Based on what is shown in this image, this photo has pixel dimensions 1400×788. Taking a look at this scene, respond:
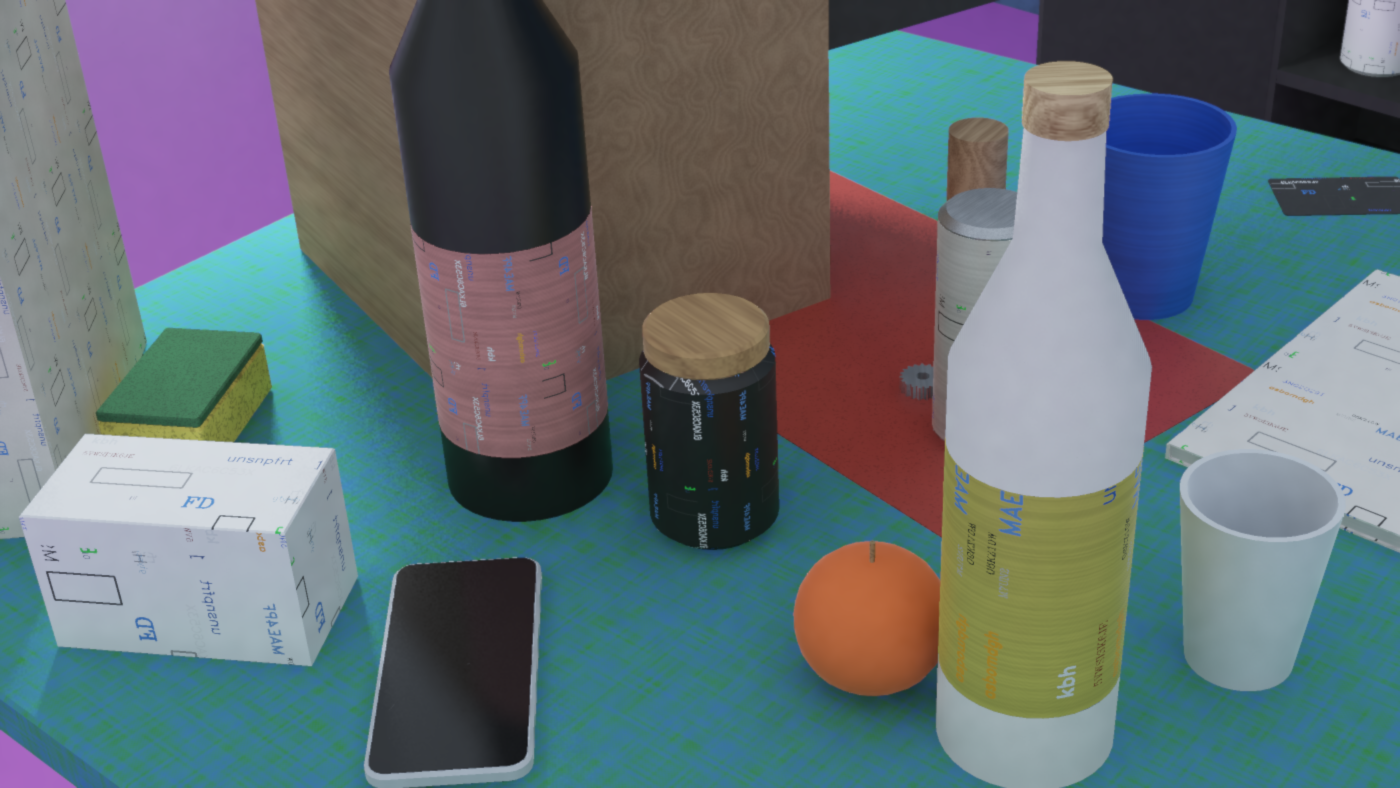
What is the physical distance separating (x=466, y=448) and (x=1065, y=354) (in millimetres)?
366

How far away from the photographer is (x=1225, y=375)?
40.35 inches

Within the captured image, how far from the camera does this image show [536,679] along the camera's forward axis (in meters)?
0.828

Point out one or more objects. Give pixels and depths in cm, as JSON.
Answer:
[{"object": "sponge", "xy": [190, 387], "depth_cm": 99.2}, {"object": "phone", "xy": [457, 675], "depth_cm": 82.7}]

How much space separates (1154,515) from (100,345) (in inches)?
22.66

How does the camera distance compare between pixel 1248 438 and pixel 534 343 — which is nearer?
pixel 534 343

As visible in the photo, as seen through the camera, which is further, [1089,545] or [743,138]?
[743,138]

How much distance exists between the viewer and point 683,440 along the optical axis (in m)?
0.871

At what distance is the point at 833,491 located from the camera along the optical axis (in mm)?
949

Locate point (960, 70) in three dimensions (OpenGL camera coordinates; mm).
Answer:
(201, 249, -1411)

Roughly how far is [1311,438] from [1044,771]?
29.5 centimetres

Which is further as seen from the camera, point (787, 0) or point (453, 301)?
point (787, 0)

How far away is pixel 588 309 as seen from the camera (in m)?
0.901

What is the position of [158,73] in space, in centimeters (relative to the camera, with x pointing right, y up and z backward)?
(-115.4, 68.3, -390.0)

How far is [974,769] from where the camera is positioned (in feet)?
2.521

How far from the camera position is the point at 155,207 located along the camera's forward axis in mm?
3348

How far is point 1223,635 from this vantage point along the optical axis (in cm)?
79.2

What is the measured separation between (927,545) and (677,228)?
0.243m
